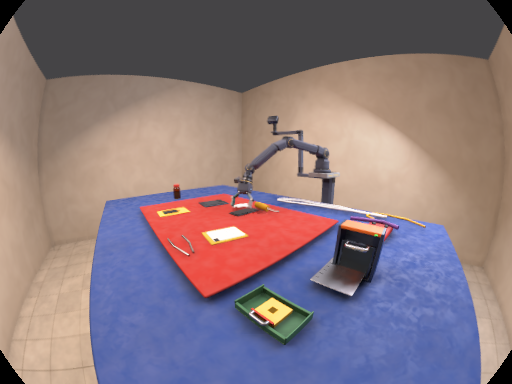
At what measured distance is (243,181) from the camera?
97.9 cm

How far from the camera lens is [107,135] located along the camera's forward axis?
78.94 inches

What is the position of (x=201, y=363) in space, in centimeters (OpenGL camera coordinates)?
(-9.0, -28.3, -19.3)

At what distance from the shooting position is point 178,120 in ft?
9.173

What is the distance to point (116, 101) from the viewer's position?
6.502 ft

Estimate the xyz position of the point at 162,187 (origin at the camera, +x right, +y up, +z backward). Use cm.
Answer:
(-158.2, 7.6, -278.6)

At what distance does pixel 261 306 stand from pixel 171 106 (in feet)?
10.640

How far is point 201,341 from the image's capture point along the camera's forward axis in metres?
0.242

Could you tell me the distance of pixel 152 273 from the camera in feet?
1.428

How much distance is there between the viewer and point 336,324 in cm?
27.2

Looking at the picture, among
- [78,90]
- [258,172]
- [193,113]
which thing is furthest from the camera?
[258,172]

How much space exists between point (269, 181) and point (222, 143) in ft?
3.974

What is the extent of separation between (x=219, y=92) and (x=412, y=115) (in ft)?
11.014

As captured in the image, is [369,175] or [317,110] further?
[317,110]

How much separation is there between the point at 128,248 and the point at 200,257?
0.327 meters

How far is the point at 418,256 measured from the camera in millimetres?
442

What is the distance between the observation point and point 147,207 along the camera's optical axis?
105.5cm

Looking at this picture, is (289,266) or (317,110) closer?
(289,266)

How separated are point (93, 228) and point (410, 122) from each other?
15.264 ft

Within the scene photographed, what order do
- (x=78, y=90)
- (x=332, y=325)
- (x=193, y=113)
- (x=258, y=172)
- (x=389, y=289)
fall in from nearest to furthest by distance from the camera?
(x=332, y=325) < (x=389, y=289) < (x=78, y=90) < (x=193, y=113) < (x=258, y=172)

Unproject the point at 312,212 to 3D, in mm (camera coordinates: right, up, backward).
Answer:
(343, -124, -1059)

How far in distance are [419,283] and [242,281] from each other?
515mm

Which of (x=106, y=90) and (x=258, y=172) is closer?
(x=106, y=90)
